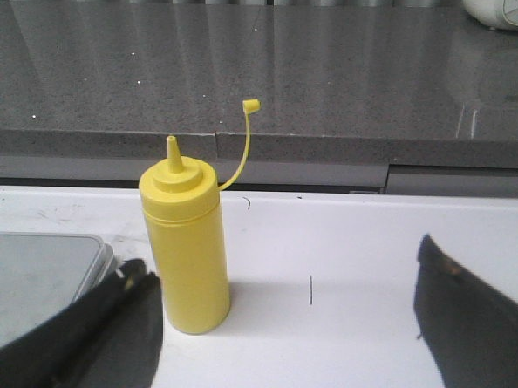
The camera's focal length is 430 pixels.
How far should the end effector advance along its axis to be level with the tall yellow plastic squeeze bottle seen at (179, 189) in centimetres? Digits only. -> 19.9
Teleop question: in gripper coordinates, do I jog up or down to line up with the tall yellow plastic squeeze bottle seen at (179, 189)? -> down
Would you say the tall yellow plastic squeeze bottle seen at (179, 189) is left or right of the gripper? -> left
